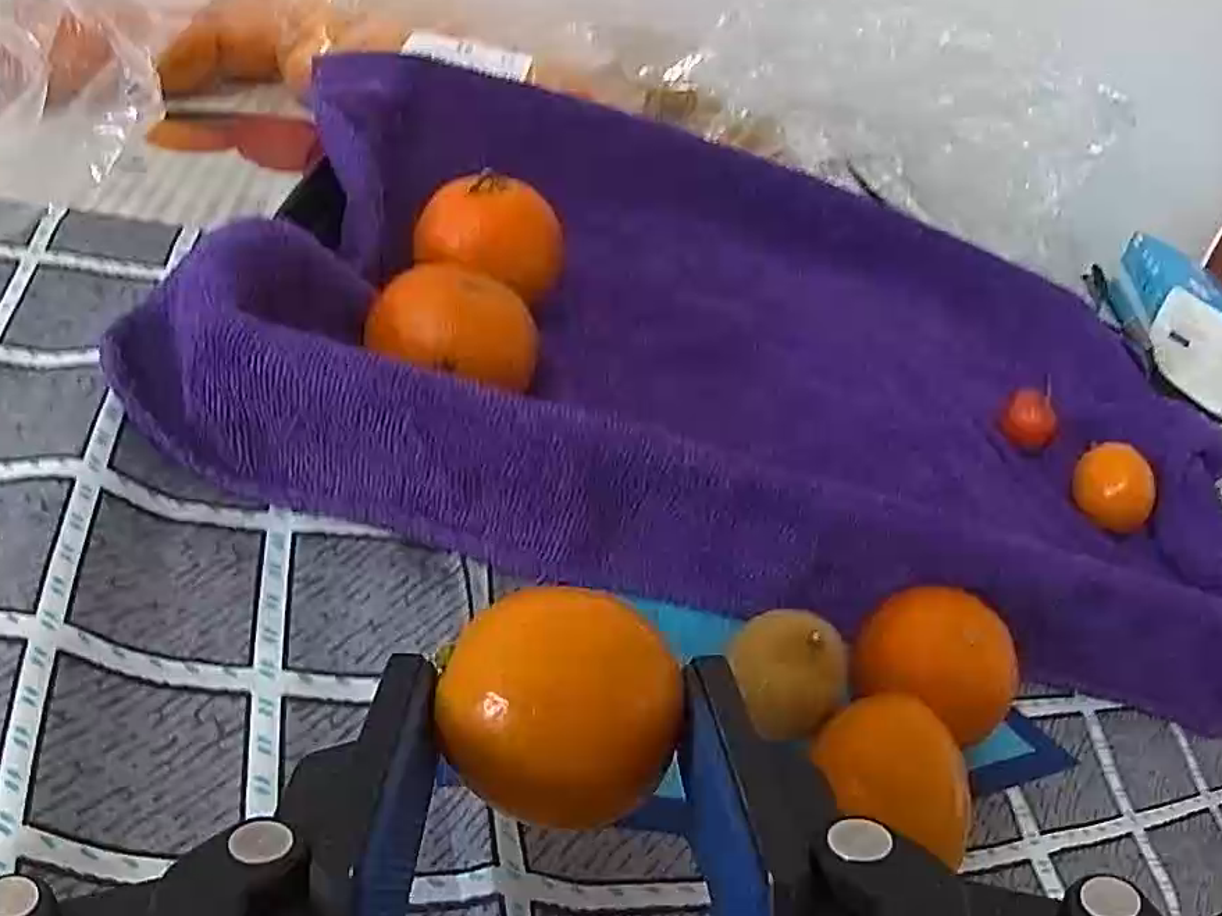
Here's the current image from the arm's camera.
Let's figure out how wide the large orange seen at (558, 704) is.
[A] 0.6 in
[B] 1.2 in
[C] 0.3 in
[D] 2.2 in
B
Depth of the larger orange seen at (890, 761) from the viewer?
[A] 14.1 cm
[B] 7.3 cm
A
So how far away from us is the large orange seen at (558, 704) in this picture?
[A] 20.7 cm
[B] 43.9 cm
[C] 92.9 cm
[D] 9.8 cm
D
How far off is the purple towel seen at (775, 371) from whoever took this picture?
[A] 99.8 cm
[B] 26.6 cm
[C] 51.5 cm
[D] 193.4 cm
B
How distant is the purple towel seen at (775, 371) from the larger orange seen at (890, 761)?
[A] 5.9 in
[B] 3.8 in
A
